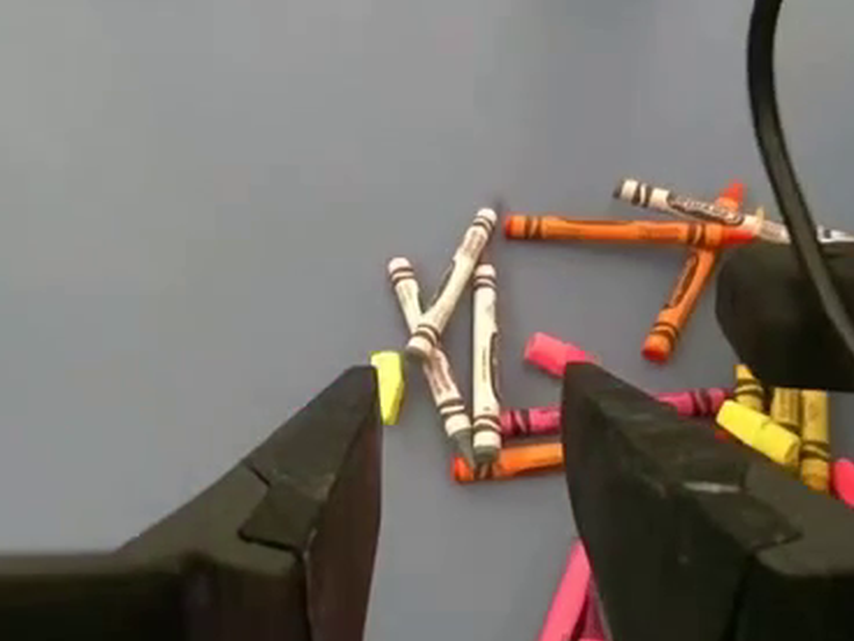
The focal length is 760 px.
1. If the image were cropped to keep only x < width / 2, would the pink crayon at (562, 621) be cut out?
Yes.
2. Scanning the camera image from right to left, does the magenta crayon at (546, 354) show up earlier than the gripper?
Yes.
